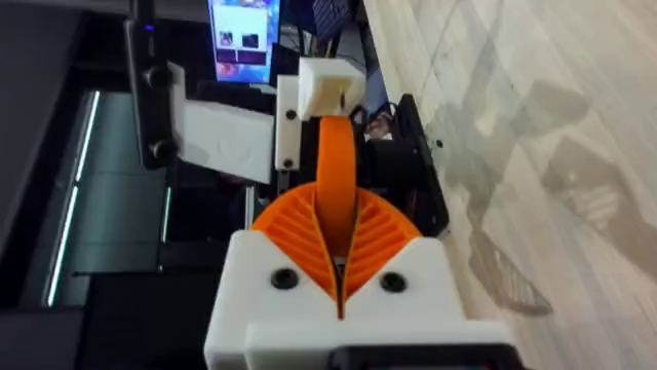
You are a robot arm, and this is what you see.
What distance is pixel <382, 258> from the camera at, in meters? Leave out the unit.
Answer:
0.156
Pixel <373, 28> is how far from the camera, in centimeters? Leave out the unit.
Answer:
70.4
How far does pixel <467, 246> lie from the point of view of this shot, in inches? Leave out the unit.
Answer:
15.1
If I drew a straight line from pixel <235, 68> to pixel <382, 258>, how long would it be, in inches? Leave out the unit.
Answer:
99.5
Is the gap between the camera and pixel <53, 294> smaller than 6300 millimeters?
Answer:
yes
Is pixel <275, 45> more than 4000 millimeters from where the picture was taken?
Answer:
no
